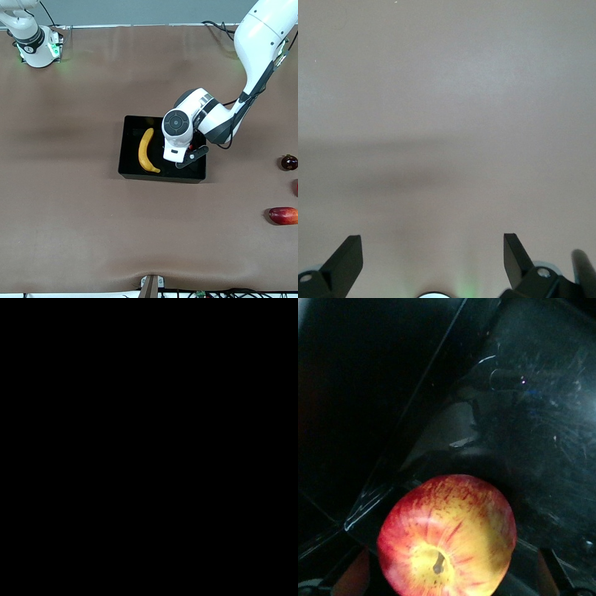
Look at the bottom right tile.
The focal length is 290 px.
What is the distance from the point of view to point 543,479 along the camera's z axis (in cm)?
17.9

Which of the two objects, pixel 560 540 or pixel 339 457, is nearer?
pixel 339 457

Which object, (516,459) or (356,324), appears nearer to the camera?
(356,324)

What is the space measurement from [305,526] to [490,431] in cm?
12.8

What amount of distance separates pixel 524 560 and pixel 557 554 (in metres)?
0.02

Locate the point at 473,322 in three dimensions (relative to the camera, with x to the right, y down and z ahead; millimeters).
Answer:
(16, -74, 172)

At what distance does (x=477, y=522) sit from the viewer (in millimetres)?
133

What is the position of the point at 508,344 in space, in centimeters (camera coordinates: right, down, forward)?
(3.6, -6.1, 16.8)

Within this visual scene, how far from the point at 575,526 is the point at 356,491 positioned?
15.5cm

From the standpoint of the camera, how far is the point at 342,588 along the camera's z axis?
0.12 meters

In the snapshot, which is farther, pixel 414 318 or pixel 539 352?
pixel 539 352

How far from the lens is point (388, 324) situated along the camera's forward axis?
0.409 ft

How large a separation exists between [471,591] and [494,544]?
0.97 inches

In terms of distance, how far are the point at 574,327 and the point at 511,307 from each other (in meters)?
0.04

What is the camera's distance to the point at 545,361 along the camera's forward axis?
0.538 feet

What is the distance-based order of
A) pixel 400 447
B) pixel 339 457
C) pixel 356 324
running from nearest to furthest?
pixel 356 324
pixel 339 457
pixel 400 447

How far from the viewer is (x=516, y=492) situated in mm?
187

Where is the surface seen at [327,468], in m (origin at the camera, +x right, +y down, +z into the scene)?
(-0.063, 0.012, 0.157)

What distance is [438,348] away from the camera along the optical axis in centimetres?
18.1

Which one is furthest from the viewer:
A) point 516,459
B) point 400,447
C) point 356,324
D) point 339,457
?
point 400,447

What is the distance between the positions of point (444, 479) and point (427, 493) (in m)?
0.01

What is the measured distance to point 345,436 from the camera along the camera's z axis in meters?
0.15

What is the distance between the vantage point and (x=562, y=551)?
185 mm
